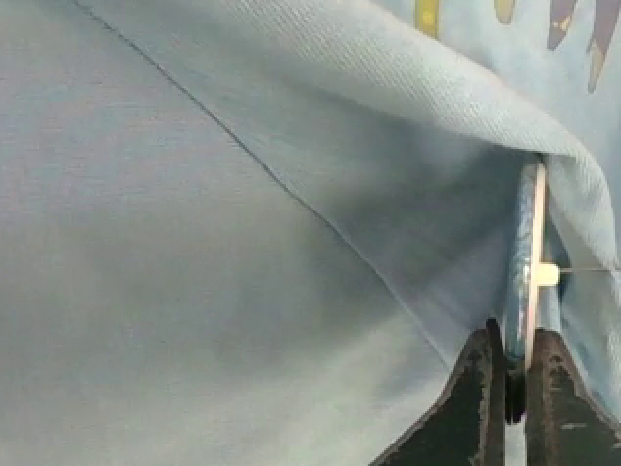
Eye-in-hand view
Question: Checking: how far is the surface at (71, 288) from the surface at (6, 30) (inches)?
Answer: roughly 1.4 inches

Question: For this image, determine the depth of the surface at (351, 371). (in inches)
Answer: roughly 6.0 inches

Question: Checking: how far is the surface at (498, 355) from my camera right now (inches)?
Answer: roughly 4.9 inches

